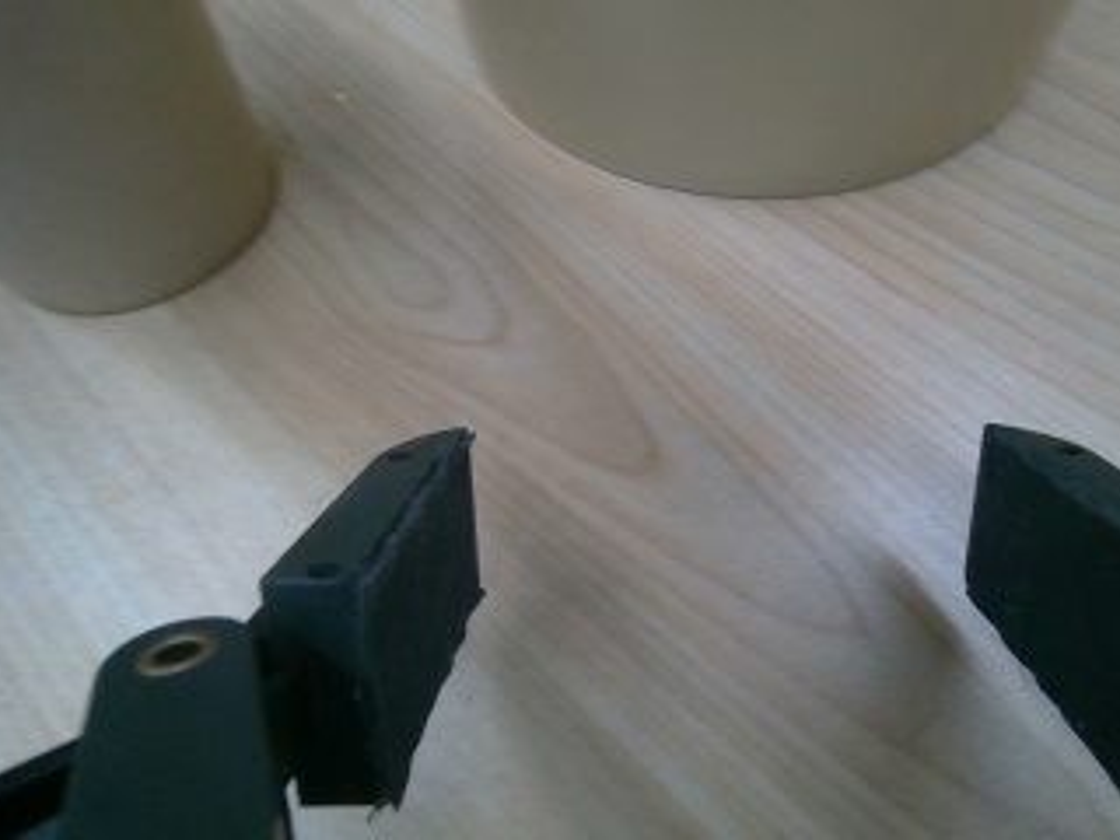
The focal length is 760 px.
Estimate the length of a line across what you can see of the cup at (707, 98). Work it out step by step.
Physical span ≈ 10.2 cm
Opposite edges: (502, 98), (1013, 98)
Apparent span = 1013 − 502 = 511 px
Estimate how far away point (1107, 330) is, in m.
0.132
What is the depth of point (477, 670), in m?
0.107
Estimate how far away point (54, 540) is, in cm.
11.7
